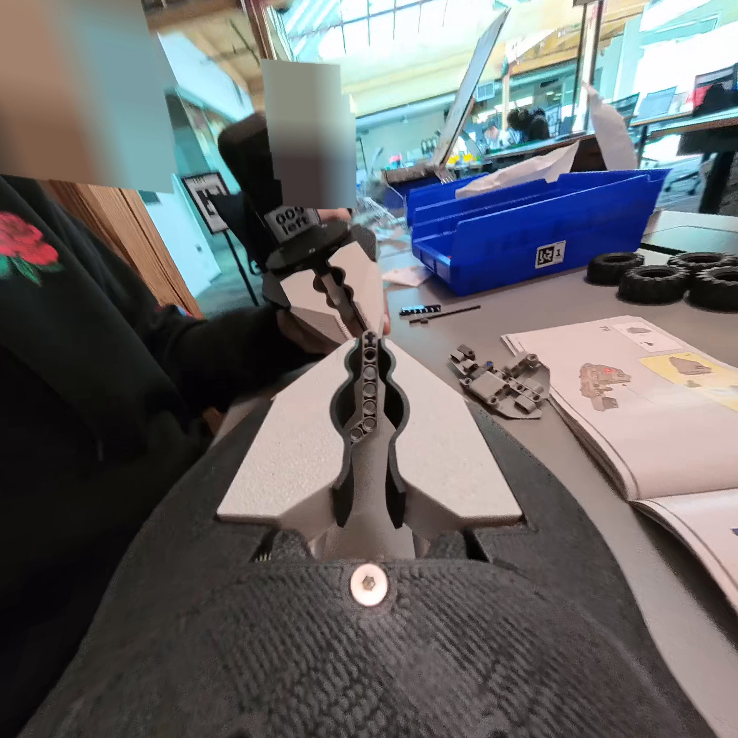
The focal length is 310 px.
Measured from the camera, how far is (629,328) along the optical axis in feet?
0.962

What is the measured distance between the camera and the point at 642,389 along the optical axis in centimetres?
22.3

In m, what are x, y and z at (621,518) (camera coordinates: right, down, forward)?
(0.130, 0.077, 0.160)

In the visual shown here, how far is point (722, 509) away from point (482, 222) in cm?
35.1

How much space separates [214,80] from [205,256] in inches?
102.13

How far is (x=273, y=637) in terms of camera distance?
0.044 meters

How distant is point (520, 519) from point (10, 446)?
0.865 ft

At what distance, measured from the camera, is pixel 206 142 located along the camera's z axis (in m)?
4.443

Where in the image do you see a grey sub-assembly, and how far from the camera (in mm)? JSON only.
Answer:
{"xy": [501, 381], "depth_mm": 248}

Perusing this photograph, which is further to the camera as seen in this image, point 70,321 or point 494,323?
point 494,323

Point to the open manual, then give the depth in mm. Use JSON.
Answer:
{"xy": [639, 403], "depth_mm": 209}

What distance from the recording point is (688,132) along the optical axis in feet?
5.251

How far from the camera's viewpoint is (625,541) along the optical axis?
151mm

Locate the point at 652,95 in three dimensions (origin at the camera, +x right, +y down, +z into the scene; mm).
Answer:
(3669, -3539, 4007)

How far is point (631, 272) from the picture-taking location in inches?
13.54

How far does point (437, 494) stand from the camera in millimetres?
68

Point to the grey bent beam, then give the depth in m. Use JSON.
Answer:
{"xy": [366, 393], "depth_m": 0.146}

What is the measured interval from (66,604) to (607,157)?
29.57 inches

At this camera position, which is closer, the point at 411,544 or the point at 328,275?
the point at 411,544

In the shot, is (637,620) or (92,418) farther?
(92,418)
